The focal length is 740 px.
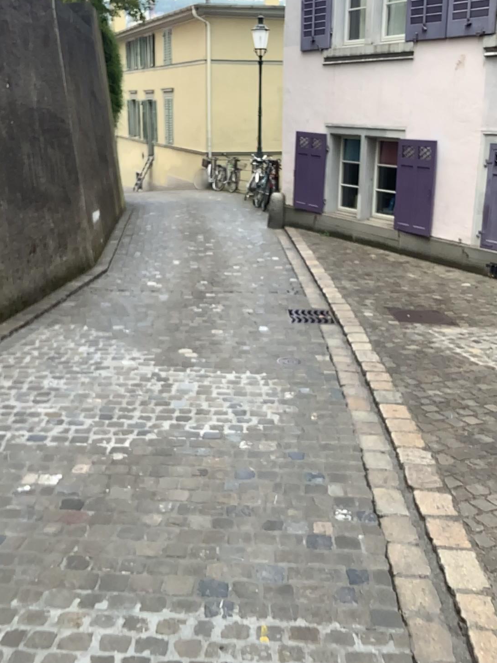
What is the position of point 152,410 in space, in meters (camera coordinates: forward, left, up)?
(4.09, 0.53, -0.43)

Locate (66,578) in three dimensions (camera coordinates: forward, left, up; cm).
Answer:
(254, 62, -84)

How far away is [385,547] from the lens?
283cm

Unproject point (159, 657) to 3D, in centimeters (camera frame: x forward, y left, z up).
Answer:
(219, 26, -95)

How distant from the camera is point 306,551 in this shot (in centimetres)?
278

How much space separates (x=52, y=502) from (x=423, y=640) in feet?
5.03

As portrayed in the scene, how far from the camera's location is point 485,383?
467 cm

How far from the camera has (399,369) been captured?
483 cm

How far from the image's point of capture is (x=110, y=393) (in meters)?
4.32

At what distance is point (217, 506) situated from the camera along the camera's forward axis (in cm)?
308

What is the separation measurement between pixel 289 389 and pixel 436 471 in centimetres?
129

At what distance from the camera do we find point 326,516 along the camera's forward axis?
304cm

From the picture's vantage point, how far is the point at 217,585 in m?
2.55

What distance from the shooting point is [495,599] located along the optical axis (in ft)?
8.14
